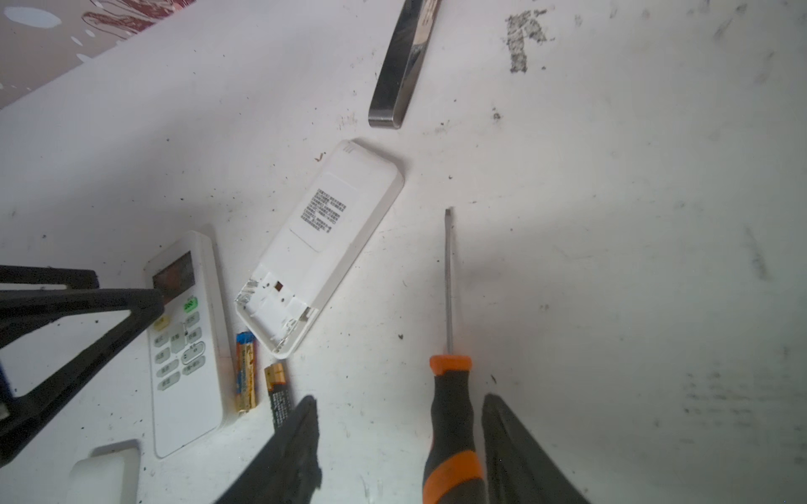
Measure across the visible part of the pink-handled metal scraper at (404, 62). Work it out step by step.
Actual size: about 2.5 cm
Edges: (385, 56), (421, 68)
Size in the image = sqrt((421 - 385)^2 + (68 - 56)^2) = 38 px
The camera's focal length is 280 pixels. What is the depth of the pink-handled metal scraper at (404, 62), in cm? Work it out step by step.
Distance from the camera = focal length * actual size / size in the image = 280 * 2.5 / 38 = 18.4 cm
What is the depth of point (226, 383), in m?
0.169
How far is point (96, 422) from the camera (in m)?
0.209
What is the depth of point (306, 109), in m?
0.227
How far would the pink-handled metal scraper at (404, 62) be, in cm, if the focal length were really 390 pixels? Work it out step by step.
Distance from the camera = focal length * actual size / size in the image = 390 * 2.5 / 38 = 25.7 cm
